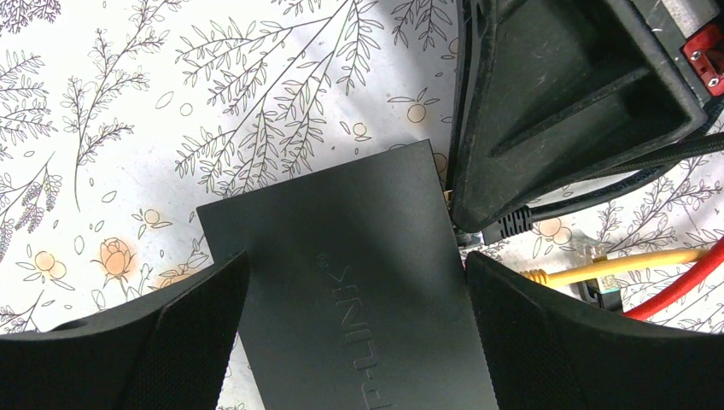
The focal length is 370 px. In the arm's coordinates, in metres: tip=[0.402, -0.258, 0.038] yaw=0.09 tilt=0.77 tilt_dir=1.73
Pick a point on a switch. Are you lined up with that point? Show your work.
Switch: pixel (332, 222)
Going straight down, the gripper lands at: (358, 255)
Offset right in the image: about -0.010 m
Offset up in the image: about 0.013 m
Image right, in the arm's axes = (cos(yaw), sin(yaw)) = (cos(0.09), sin(0.09)) = (0.996, 0.090)
Image up, in the arm's axes = (-sin(yaw), cos(yaw)) = (-0.090, 0.996)
Move = offset right * image right + offset up * image up = -0.010 * (0.996, 0.090) + 0.013 * (-0.090, 0.996) = (-0.011, 0.012) m
Target = tip + move = (0.402, -0.258) + (-0.011, 0.012) = (0.391, -0.246) m
Length of the move = sqrt((-0.011)^2 + 0.012^2) = 0.016 m
Lined up (within 0.02 m)? 0.016 < 0.02, so yes
